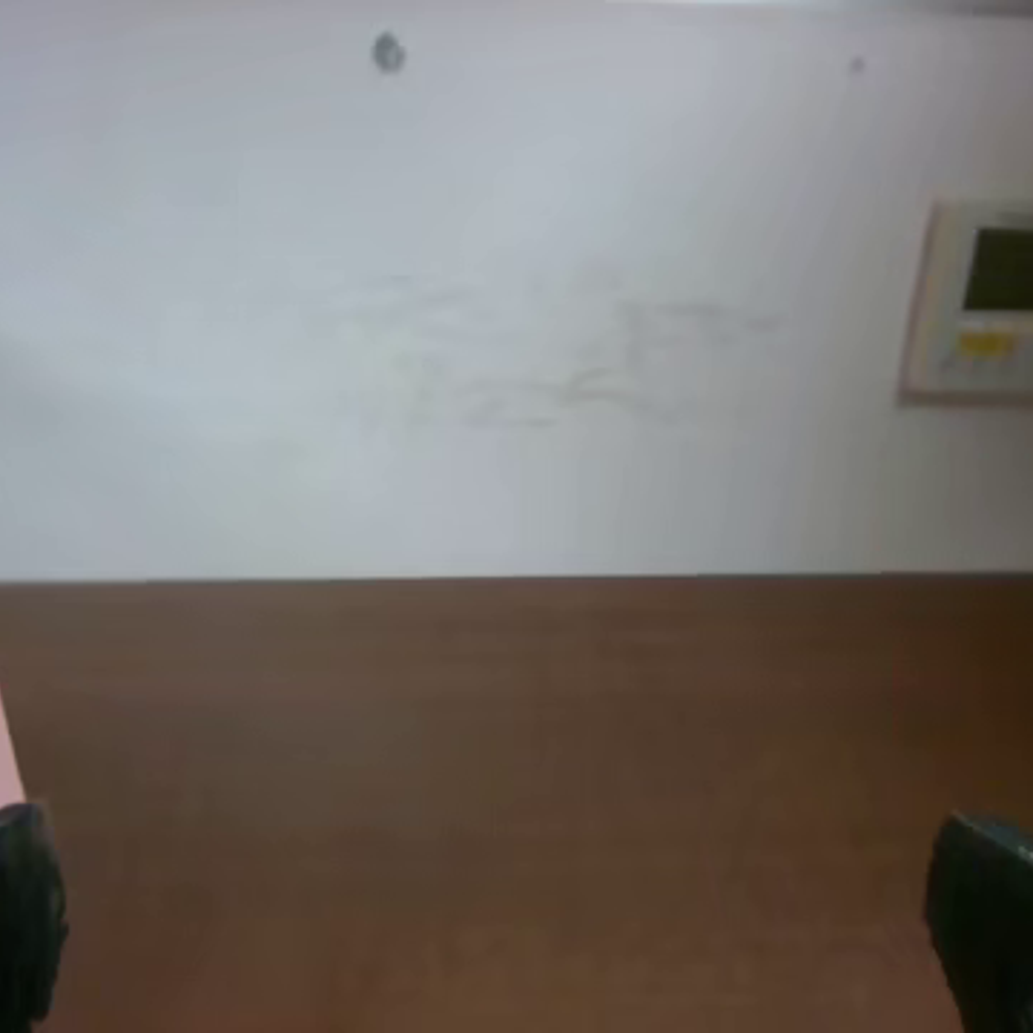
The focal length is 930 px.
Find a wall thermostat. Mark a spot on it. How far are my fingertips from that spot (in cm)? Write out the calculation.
Where the fingertips would meet: at (503, 855), depth ~ 9.5 cm
Wall thermostat: at (1020, 256), depth ~ 58.5 cm
Forward = object depth - fingertip depth = 58.5 - 9.5 = 49.0 cm
Right of the fingertips ~ 32.6 cm
Down from the fingertips ~ -19.7 cm
Distance = sqrt(forward**2 + right**2 + down**2) = sqrt(49.0**2 + 32.6**2 + (-19.7)**2) = 62.1 cm
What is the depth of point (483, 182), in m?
0.556
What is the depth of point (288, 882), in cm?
39.5
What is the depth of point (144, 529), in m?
0.632
